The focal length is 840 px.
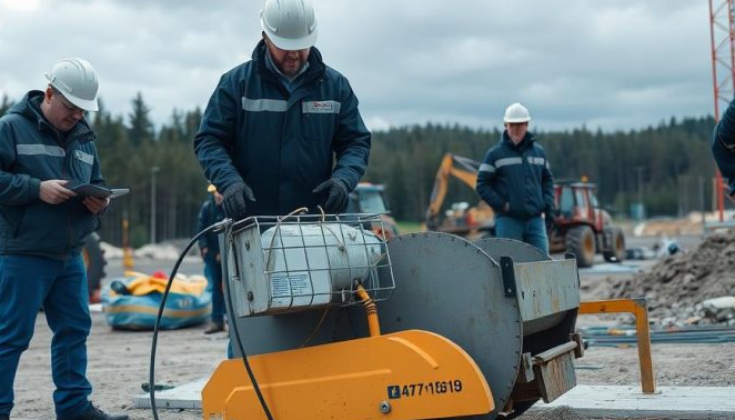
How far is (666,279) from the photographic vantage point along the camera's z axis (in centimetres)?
1065

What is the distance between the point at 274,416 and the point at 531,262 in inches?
46.1

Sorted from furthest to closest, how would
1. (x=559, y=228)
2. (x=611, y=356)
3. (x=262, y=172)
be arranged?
(x=559, y=228)
(x=611, y=356)
(x=262, y=172)

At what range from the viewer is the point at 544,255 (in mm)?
3877

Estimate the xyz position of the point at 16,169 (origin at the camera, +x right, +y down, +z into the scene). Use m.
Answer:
(-1.75, -0.20, 4.11)

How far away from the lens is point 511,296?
308cm

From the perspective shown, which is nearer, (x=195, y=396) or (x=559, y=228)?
(x=195, y=396)

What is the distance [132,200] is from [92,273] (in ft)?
200

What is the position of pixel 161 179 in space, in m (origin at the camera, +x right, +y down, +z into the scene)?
(-18.19, -2.69, 73.18)

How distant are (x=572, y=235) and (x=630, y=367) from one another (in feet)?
55.0

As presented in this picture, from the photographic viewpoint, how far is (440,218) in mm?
27762

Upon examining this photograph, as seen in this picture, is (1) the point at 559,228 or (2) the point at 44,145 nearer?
(2) the point at 44,145

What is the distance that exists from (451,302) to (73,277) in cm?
218

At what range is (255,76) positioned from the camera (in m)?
3.77

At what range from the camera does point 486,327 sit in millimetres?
3140

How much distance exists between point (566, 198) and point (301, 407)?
784 inches

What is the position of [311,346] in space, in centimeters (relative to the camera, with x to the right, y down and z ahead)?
(-23, 55, 338)

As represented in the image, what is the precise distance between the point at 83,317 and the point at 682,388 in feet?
10.5

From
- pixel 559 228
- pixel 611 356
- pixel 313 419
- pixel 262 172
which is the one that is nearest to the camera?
pixel 313 419

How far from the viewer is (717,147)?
3.47 metres

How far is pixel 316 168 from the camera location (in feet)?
12.6

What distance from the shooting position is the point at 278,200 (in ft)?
12.5
